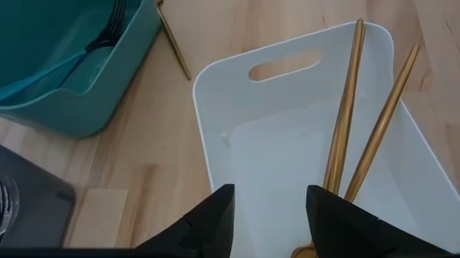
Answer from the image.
If the camera panned right, would the teal bin located at (37, 32)'s distance from the centre of the view grow?
yes
Fill the blank with left or right so the sentence is correct for the camera view: 'The gripper is not to the ___ of the silver fork located at (3, 209).'
left
To slide the teal bin located at (37, 32) away from the centre of the photo, which side of it should I push, left or right?
right
